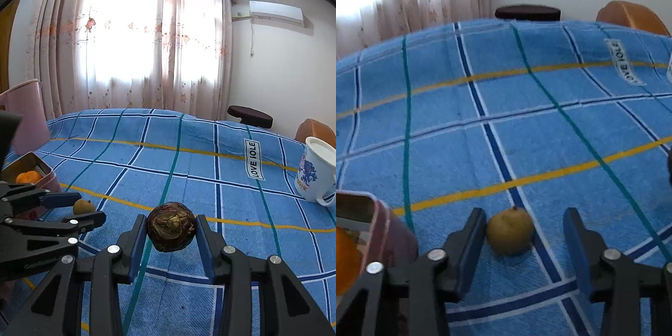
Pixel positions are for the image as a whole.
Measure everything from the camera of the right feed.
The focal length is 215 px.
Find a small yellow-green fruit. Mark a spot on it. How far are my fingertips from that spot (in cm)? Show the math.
Where the fingertips would meet: pixel (524, 215), depth ≈ 13.1 cm
Small yellow-green fruit: pixel (510, 231), depth ≈ 10.7 cm
Ahead = object depth - fingertip depth = 10.7 - 13.1 = -2.4 cm
Right of the fingertips ≈ -0.7 cm
Down from the fingertips ≈ 0.3 cm
Total distance = √(ahead² + right² + down²) = √((-2.4)² + (-0.7)² + 0.3²) = 2.5 cm
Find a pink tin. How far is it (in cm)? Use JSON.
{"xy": [385, 218], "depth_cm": 9.0}
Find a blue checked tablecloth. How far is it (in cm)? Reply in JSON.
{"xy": [531, 137], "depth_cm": 18.6}
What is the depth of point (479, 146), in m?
0.177
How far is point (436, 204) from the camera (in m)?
0.140
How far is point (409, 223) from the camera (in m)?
0.129
